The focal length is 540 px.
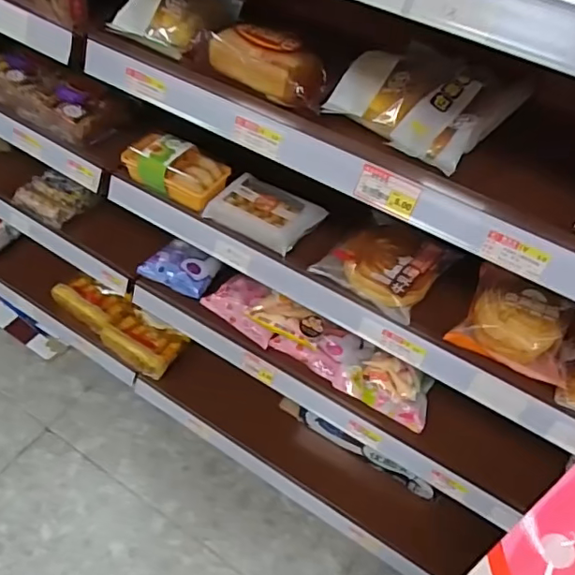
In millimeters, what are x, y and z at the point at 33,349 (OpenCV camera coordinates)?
(-693, 170, 1478)

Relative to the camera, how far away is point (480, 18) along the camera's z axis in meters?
0.430

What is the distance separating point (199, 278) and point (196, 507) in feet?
1.987

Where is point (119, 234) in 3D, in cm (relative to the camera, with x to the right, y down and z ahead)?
(-34.9, -11.0, 112.5)

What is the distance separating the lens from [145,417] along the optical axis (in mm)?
1403

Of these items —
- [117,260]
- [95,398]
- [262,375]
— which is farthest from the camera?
[95,398]

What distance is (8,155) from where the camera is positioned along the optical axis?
1.219 meters

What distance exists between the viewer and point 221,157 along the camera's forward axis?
841 millimetres

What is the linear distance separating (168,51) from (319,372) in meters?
0.576

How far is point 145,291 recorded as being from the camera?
1.090 m

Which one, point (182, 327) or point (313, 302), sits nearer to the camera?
point (313, 302)

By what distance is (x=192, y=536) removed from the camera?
1.249m

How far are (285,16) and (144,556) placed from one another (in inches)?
42.58

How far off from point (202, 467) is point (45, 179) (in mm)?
787

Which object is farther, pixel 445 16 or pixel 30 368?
pixel 30 368

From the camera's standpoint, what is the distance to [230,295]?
3.409 feet

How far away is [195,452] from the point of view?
1413mm

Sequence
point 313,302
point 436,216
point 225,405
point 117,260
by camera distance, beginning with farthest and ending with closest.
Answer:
point 225,405
point 117,260
point 313,302
point 436,216

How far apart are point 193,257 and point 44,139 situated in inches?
13.40

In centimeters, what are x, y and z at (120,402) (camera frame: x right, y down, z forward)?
(-43.3, 29.7, 140.4)

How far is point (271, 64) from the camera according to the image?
0.613 metres

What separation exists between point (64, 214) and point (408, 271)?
2.529ft

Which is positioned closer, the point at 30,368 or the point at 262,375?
the point at 262,375
